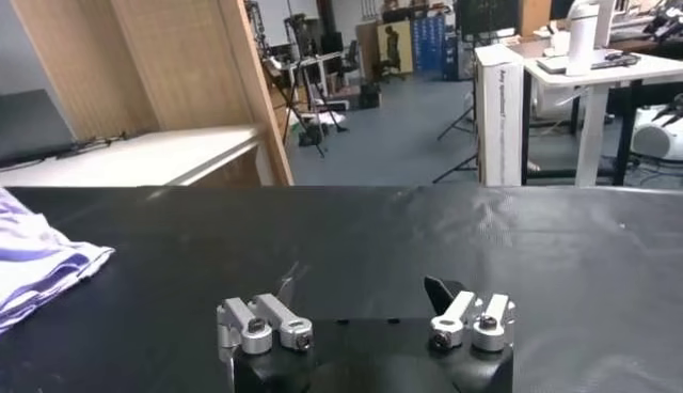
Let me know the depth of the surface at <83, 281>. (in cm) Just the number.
49.4

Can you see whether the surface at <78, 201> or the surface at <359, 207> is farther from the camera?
surface at <78, 201>

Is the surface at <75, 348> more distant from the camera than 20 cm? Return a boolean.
true

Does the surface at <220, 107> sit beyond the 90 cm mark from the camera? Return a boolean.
true

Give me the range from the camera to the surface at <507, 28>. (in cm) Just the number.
178.2

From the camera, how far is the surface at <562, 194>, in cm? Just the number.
47.7

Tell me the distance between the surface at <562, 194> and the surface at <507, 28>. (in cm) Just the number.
166.3

